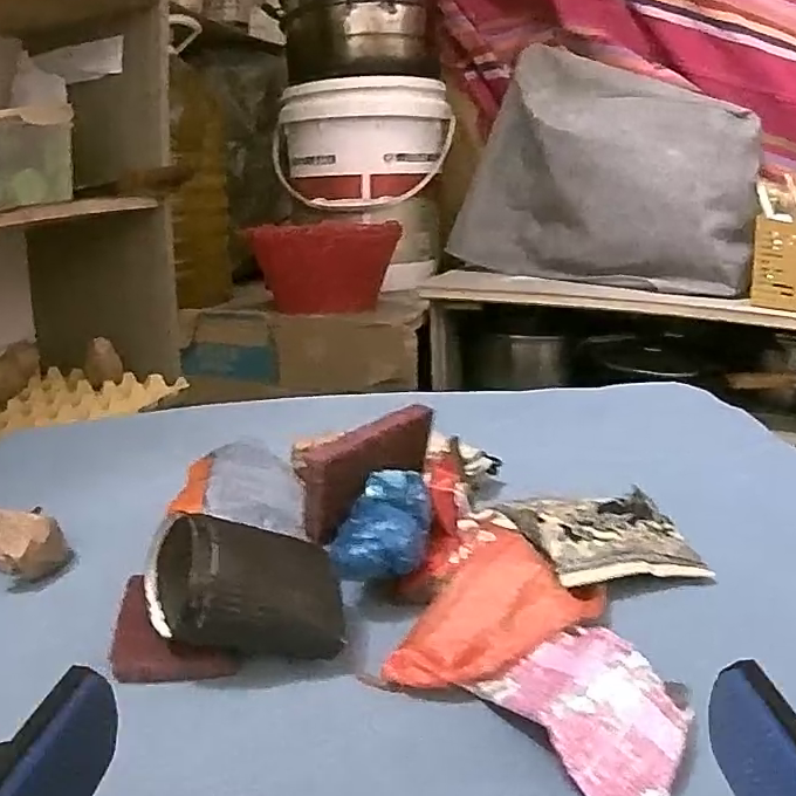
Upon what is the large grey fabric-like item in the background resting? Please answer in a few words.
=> On a wooden shelf
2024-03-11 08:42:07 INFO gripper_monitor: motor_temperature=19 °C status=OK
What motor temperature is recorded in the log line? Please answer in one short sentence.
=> The recorded motor temperature is 19 °C.
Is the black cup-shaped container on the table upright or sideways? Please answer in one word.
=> Sideways
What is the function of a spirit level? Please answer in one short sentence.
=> A spirit level shows whether a surface is perfectly horizontal or vertical.
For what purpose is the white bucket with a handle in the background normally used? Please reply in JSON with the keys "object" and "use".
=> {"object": "white bucket", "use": "holding and carrying liquids or other materials"}
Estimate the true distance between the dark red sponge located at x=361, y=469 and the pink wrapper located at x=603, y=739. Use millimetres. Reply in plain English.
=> That's roughly 192mm.
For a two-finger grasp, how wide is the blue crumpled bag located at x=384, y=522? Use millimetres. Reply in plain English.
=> Approximately 45mm.
